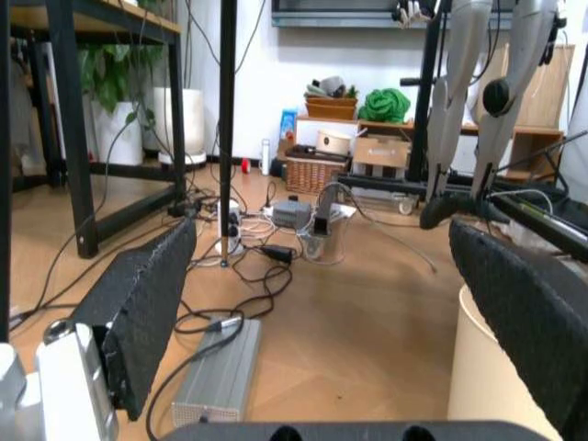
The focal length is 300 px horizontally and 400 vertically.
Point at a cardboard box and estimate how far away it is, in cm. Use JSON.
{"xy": [374, 151], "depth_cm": 200.0}
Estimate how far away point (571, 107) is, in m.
1.98
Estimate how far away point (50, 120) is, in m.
1.90
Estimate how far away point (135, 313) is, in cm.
7.9
